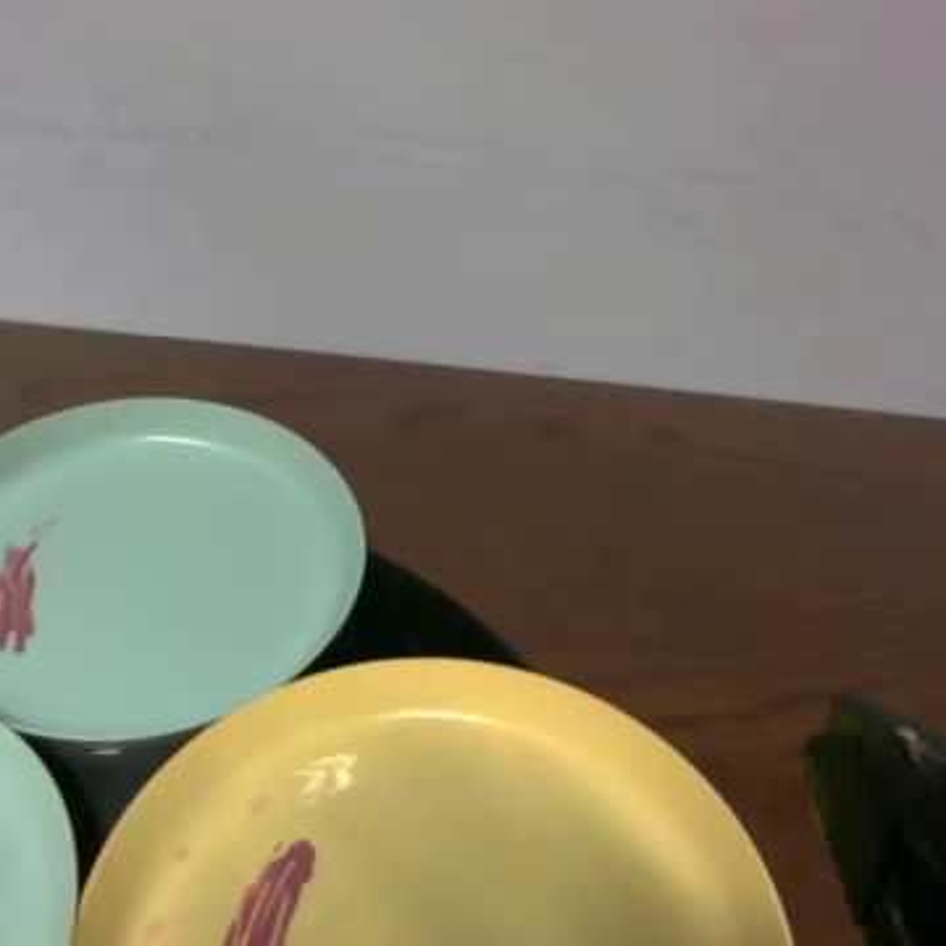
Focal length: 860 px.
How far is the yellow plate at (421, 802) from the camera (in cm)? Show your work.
Real span ≈ 17.6 cm
Opposite edges: (132, 802), (721, 802)
Span in the image = 721 − 132 = 589 px
Depth = focal length × real span ÷ span in the image = 860 × 17.6 ÷ 589 = 25.7 cm
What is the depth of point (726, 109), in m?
0.532
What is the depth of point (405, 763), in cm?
28.4
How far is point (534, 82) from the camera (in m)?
0.528
